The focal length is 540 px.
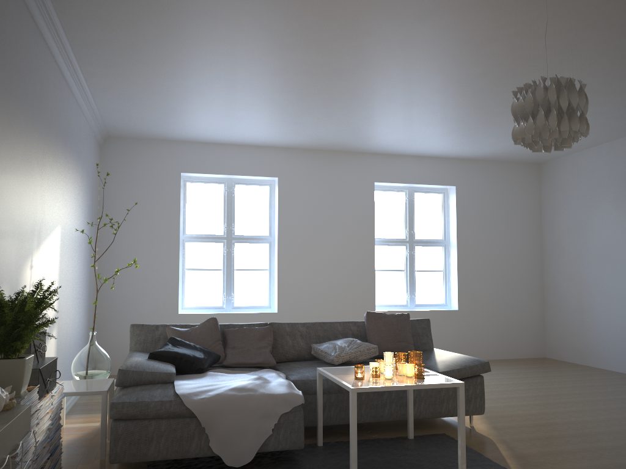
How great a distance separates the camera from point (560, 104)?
8.29 feet

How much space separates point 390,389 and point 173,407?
1.20 meters

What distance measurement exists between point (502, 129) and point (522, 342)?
3.19 meters

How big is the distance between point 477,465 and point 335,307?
391cm

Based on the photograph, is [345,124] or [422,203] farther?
[422,203]

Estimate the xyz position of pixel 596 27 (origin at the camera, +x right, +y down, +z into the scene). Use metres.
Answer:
(1.91, -1.46, 3.66)

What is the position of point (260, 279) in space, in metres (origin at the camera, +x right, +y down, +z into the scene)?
(-0.68, 0.48, 7.01)

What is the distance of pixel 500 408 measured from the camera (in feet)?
15.0

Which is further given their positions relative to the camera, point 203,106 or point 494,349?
point 494,349

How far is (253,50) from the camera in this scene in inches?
159

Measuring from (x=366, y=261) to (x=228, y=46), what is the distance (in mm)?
3827

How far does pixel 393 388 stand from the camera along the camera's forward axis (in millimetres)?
2958

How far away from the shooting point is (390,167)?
24.0 ft

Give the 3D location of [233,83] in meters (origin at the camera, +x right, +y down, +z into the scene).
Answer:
(-0.69, -1.38, 4.69)

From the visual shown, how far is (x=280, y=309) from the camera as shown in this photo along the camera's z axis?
22.3 ft

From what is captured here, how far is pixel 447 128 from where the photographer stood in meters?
6.07

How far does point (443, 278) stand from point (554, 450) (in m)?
4.32

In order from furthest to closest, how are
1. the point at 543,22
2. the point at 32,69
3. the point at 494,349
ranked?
the point at 494,349 > the point at 543,22 > the point at 32,69

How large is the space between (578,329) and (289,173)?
14.1ft

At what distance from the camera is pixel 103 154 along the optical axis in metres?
6.40

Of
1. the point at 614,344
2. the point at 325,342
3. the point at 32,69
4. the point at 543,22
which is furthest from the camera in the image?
the point at 614,344

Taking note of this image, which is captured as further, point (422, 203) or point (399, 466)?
point (422, 203)

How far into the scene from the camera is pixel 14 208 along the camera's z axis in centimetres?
301
